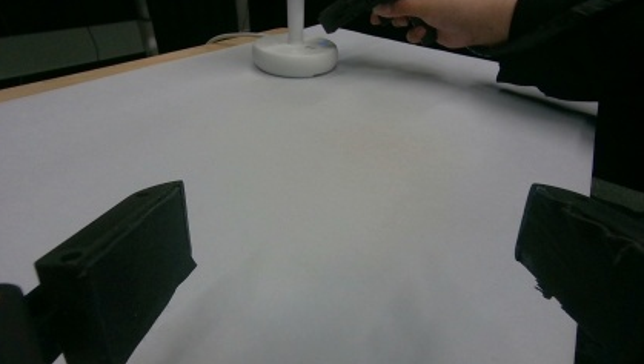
* **less depth (the spot at pixel <288, 92> vs the spot at pixel <194, 272>):** the spot at pixel <194, 272>
* **estimated depth of the spot at pixel <119, 191>:** 0.230 m
* **the spot at pixel <423, 218> distance from viewpoint:** 0.226 m
* **the spot at pixel <288, 289>/the spot at pixel <269, 343> farther from lens:** the spot at pixel <288, 289>
* **depth at the spot at pixel <231, 174>:** 0.255 m
* **line length the spot at pixel <288, 92> to the spot at pixel <119, 191>:** 0.220 m
* **d(the spot at pixel <194, 272>, the spot at pixel <231, 174>):** 0.094 m
